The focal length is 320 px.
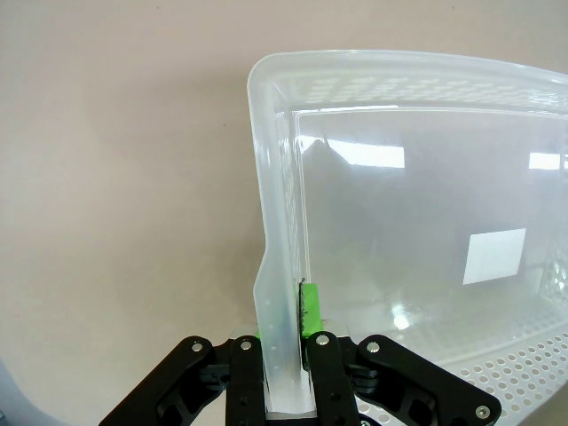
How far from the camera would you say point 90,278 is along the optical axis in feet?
0.731

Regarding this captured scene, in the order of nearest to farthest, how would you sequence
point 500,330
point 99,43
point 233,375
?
point 233,375 < point 99,43 < point 500,330

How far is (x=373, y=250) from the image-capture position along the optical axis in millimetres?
196

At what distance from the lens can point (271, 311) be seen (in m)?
0.109

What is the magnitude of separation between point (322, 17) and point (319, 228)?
12.5cm

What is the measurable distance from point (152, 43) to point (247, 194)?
113mm

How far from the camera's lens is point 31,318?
9.82 inches

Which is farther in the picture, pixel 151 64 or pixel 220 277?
pixel 220 277

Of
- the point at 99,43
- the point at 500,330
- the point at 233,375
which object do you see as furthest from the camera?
the point at 500,330

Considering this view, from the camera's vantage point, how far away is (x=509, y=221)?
0.605 feet

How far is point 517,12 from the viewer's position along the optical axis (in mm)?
139

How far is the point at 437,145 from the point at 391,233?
0.061 meters

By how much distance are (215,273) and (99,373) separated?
189 mm

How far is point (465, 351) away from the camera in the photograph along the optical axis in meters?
0.217

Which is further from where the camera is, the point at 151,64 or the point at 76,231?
the point at 76,231

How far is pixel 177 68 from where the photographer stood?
6.73 inches

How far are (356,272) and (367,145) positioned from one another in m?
0.080

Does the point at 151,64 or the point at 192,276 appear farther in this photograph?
the point at 192,276

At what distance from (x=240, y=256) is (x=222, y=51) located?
0.127 meters

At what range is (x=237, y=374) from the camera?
8.9 cm

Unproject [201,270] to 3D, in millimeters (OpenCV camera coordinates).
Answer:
(-55, 36, 211)

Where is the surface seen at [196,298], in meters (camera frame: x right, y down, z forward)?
(-0.062, 0.058, 0.218)

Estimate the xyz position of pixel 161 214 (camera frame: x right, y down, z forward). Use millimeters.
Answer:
(-80, -2, 201)
